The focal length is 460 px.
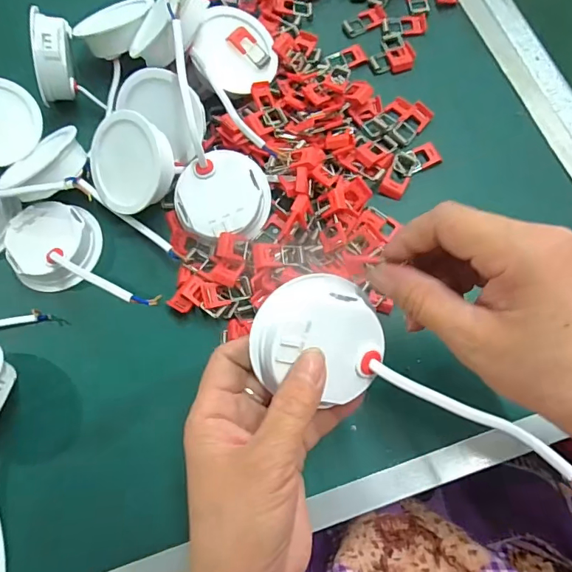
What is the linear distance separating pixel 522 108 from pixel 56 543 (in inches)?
18.51

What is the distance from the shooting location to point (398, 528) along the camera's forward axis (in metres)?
0.32

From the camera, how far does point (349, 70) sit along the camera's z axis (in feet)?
1.26

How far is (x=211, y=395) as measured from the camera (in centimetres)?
22.9

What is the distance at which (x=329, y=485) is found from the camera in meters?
0.29

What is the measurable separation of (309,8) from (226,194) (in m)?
0.21

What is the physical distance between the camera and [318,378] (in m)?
0.22

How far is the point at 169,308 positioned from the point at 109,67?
0.721ft

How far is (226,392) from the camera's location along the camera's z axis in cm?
23.3

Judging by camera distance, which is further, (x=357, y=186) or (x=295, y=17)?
(x=295, y=17)

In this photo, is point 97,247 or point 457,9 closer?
point 97,247

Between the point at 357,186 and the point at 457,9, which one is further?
the point at 457,9

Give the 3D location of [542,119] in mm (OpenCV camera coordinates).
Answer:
(202, -130, 362)

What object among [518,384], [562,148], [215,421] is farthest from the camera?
[562,148]

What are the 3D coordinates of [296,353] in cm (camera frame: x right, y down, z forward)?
(0.5, 3.3, 22.3)

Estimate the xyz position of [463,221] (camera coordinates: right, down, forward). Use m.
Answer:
(0.077, -0.028, 0.198)

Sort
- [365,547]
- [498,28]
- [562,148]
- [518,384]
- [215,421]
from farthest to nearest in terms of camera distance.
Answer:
[498,28] > [562,148] > [365,547] > [215,421] > [518,384]

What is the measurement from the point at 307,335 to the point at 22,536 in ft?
0.82

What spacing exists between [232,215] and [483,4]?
11.64 inches

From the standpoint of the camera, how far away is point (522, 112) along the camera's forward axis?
0.37m

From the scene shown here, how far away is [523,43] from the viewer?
1.275ft

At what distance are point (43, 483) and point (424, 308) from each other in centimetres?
28.6

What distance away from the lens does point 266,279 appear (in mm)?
323
